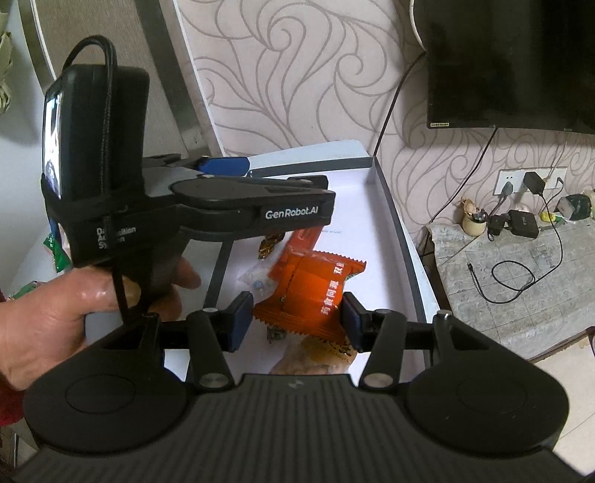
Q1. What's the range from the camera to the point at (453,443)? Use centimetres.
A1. About 3.4 cm.

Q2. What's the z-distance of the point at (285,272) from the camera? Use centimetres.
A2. Looks like 14.3 cm.

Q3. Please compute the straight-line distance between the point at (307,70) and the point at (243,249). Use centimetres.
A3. Roughly 40.6 cm.

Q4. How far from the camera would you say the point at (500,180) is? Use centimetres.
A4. 64.9 cm from the camera.

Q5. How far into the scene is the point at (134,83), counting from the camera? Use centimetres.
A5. Maybe 7.4 cm.

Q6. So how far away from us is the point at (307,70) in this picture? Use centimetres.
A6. About 49.7 cm.

